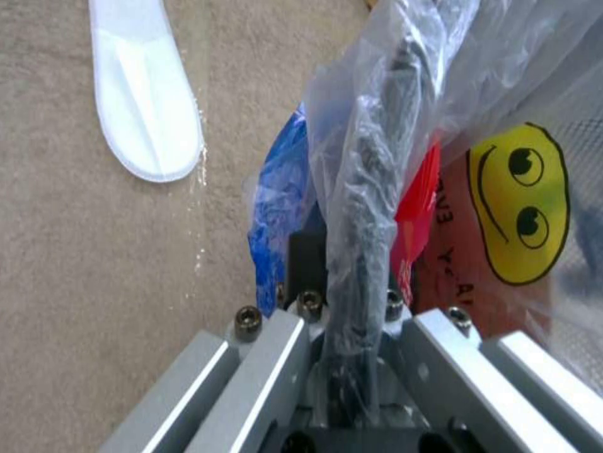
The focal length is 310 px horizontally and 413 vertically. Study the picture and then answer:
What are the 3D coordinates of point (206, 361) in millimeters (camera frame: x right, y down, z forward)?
(-23, 25, 76)

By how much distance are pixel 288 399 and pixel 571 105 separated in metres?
0.181

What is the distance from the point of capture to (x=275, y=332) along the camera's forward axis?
0.084 metres

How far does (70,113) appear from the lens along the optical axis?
32.1 cm

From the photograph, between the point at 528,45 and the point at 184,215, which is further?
the point at 184,215

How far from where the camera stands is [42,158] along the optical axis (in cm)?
29.7

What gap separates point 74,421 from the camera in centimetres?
26.0

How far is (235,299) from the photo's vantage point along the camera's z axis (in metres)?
0.360

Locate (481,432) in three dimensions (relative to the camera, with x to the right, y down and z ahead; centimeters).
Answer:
(3.8, 3.2, 6.4)

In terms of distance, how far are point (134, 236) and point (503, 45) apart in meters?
0.330

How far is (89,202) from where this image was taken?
0.308 meters

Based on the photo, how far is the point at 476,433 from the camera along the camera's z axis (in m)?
0.066

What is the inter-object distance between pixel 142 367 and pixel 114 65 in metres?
0.255

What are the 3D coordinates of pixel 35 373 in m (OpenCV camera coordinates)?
(-0.222, 0.092, 0.255)

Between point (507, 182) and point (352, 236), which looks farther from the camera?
point (507, 182)

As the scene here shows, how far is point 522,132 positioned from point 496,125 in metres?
0.028

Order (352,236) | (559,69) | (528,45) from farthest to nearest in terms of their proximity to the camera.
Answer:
(559,69) > (528,45) > (352,236)

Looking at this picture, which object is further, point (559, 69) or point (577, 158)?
point (577, 158)

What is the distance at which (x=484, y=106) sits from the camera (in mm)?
138

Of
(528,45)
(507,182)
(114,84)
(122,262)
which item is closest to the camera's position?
(528,45)

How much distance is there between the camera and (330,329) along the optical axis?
9.5 centimetres
